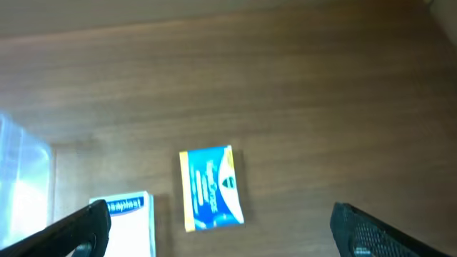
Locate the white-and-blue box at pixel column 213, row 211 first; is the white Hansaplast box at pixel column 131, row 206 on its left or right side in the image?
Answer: left
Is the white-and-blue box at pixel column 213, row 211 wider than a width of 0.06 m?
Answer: Yes.
